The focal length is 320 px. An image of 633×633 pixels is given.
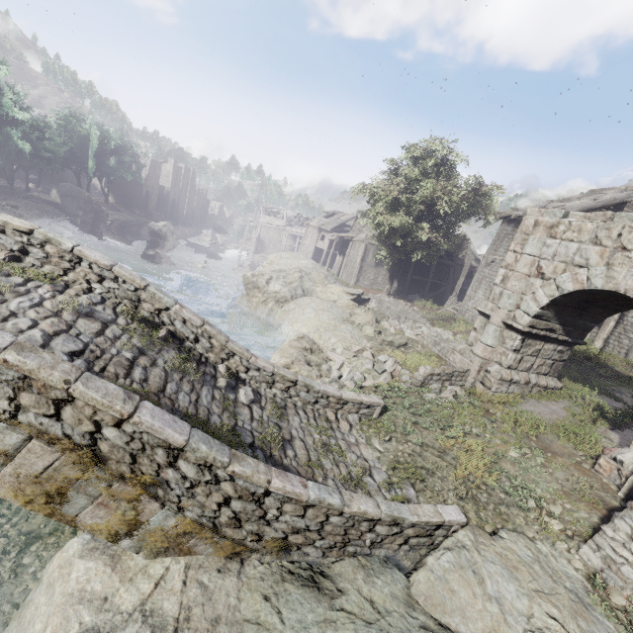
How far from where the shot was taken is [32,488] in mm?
3826

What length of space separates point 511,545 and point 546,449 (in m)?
3.55

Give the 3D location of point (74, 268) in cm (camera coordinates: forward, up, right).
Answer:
(647, 98, -495)

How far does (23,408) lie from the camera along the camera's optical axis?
139 inches

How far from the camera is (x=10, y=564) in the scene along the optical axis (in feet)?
16.7

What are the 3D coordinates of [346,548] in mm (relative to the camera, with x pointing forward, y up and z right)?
(5594, -4099, 533)

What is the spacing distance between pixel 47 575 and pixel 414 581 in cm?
549

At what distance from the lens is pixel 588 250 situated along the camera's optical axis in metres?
8.88

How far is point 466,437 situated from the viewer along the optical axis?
8867mm

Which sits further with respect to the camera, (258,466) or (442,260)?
(442,260)

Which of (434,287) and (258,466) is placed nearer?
(258,466)

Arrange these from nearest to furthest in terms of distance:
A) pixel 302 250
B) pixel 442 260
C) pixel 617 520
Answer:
pixel 617 520 → pixel 442 260 → pixel 302 250

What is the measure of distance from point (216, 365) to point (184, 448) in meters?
3.68

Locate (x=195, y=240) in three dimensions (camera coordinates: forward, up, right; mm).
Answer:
(50031, 11961, -19153)

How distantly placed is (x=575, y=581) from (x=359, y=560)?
12.8 ft

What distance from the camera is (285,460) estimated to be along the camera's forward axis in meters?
6.36

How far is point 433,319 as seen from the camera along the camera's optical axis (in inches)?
829

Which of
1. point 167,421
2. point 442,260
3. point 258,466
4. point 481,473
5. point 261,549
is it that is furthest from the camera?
point 442,260

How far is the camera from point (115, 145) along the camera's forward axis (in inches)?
1983

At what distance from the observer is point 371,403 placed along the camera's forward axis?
9.30m

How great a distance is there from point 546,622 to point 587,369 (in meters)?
13.8

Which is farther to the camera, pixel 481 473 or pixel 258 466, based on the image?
pixel 481 473

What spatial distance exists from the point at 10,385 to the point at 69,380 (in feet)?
1.89
